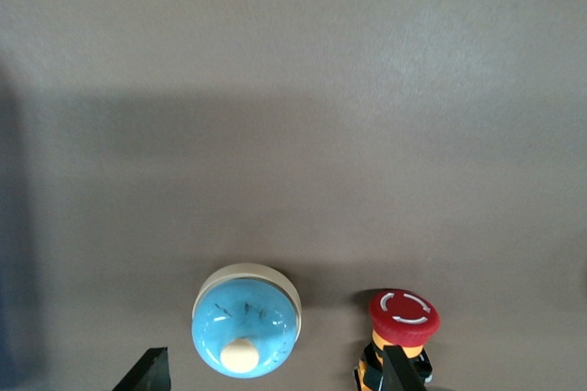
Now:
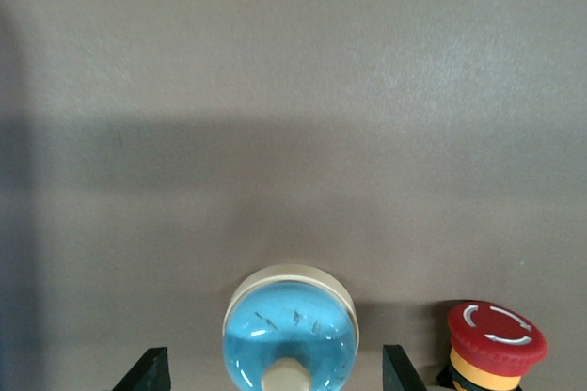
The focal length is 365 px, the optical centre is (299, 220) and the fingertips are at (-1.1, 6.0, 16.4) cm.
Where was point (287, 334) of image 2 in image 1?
[240, 320]
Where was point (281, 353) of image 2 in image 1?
[236, 334]
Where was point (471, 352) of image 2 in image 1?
[383, 331]
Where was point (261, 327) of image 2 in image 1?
[220, 315]
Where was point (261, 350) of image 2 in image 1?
[221, 332]
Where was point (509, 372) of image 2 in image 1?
[412, 344]
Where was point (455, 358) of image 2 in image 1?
[375, 336]
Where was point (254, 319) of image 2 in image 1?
[215, 309]
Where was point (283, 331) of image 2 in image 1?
[236, 318]
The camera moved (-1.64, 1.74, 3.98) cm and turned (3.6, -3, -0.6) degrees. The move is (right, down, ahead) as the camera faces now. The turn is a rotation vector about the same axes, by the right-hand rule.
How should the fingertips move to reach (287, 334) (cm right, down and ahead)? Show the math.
In image 1: (240, 320)
Lens distortion: small
Without the rotation = (240, 320) rotated by (-3.6, 3, 0.6) degrees = (257, 344)
Disparity in x = 257 − 287 = -30 px
Pixels from centre = 257 − 299 = -42 px
Depth = (focal length × move right − pixels from centre × move ahead) / disparity = (365 × (-1.64) − (-42) × 3.98) / (-30) = (-598.6 − (-167.16)) / (-30) = -431.44 / (-30) = 14.4 cm
Right of the camera = (x − centre x) × depth / focal length = (287 − 299) × 14.4 / 365 = -0.5 cm
Down from the camera = (y − centre y) × depth / focal length = (334 − 220) × 14.4 / 365 = 4.5 cm
Offset = (right, down, depth) − fingertips = (-0.5, 4.5, 14.4) − (-1.1, 6.0, 16.4) = (0.6, -1.5, -2.0) cm
Between the fingers? maybe
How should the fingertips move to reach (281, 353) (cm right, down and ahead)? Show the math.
In image 1: (236, 334)
Lens distortion: small
Without the rotation = (236, 334) rotated by (-3.6, 3, 0.6) degrees = (253, 358)
Disparity in x = 253 − 281 = -28 px
Pixels from centre = 253 − 299 = -46 px
Depth = (focal length × move right − pixels from centre × move ahead) / disparity = (365 × (-1.64) − (-46) × 3.98) / (-28) = (-598.6 − (-183.08)) / (-28) = -415.52 / (-28) = 14.8 cm
Right of the camera = (x − centre x) × depth / focal length = (281 − 299) × 14.8 / 365 = -0.7 cm
Down from the camera = (y − centre y) × depth / focal length = (353 − 220) × 14.8 / 365 = 5.4 cm
Offset = (right, down, depth) − fingertips = (-0.7, 5.4, 14.8) − (-1.1, 6.0, 16.4) = (0.4, -0.6, -1.6) cm
Between the fingers? yes
